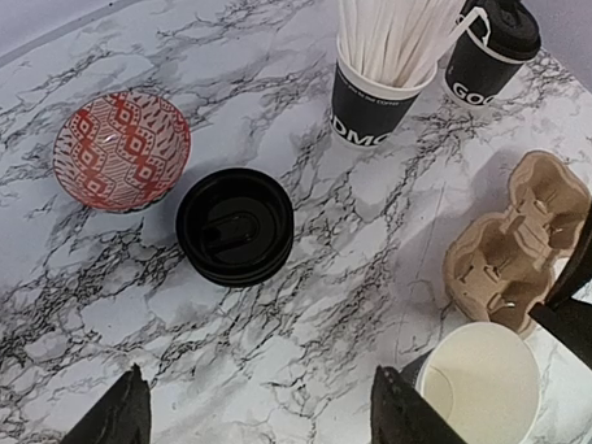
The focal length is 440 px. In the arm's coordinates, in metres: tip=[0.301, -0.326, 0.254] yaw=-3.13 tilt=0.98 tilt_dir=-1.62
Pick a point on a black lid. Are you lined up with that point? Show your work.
Black lid: pixel (235, 221)
Where the gripper would land if lowered straight down: (236, 402)
Error right in the picture ≈ -0.002 m
Error up in the picture ≈ 0.139 m
Picture right, in the arm's axes = (cos(yaw), sin(yaw)) = (cos(-3.13), sin(-3.13)) = (-1.000, -0.012)
Picture up, in the arm's axes = (-sin(yaw), cos(yaw)) = (0.012, -1.000)
Move = error right * picture right + error up * picture up = -0.002 * (-1.000, -0.012) + 0.139 * (0.012, -1.000) = (0.004, -0.139) m
New position = tip + move = (0.301, -0.326) + (0.004, -0.139) = (0.305, -0.465) m
Length of the move = sqrt(0.004^2 + (-0.139)^2) = 0.139 m
Lined up (within 0.02 m)? 0.139 >= 0.02, so no
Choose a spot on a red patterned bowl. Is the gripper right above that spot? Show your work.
Red patterned bowl: pixel (122, 149)
Where the gripper would land if lowered straight down: (236, 402)
Error right in the picture ≈ -0.109 m
Error up in the picture ≈ 0.217 m
Picture right, in the arm's axes = (cos(yaw), sin(yaw)) = (cos(-3.13), sin(-3.13)) = (-1.000, -0.012)
Picture up, in the arm's axes = (-sin(yaw), cos(yaw)) = (0.012, -1.000)
Move = error right * picture right + error up * picture up = -0.109 * (-1.000, -0.012) + 0.217 * (0.012, -1.000) = (0.112, -0.216) m
New position = tip + move = (0.301, -0.326) + (0.112, -0.216) = (0.413, -0.542) m
Length of the move = sqrt(0.112^2 + (-0.216)^2) = 0.243 m
Lined up (within 0.02 m)? 0.243 >= 0.02, so no
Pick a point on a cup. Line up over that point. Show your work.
Cup: pixel (368, 109)
Where the gripper would land if lowered straight down: (236, 402)
Error right in the picture ≈ 0.107 m
Error up in the picture ≈ 0.224 m
Picture right, in the arm's axes = (cos(yaw), sin(yaw)) = (cos(-3.13), sin(-3.13)) = (-1.000, -0.012)
Picture up, in the arm's axes = (-sin(yaw), cos(yaw)) = (0.012, -1.000)
Move = error right * picture right + error up * picture up = 0.107 * (-1.000, -0.012) + 0.224 * (0.012, -1.000) = (-0.104, -0.225) m
New position = tip + move = (0.301, -0.326) + (-0.104, -0.225) = (0.197, -0.551) m
Length of the move = sqrt((-0.104)^2 + (-0.225)^2) = 0.248 m
Lined up to begin with (within 0.02 m)? 0.248 >= 0.02, so no
